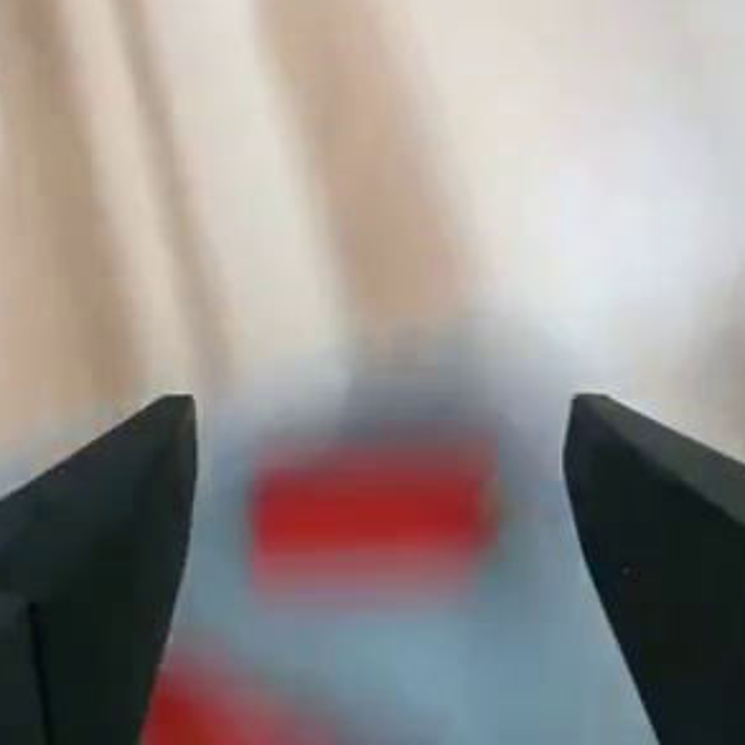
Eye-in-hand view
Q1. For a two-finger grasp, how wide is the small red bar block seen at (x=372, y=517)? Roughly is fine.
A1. I'd estimate 0.04m.

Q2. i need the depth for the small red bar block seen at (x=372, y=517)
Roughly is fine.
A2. Looks like 0.22m.

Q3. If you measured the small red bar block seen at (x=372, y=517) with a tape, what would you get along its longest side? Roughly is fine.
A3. I'd say 0.06m.

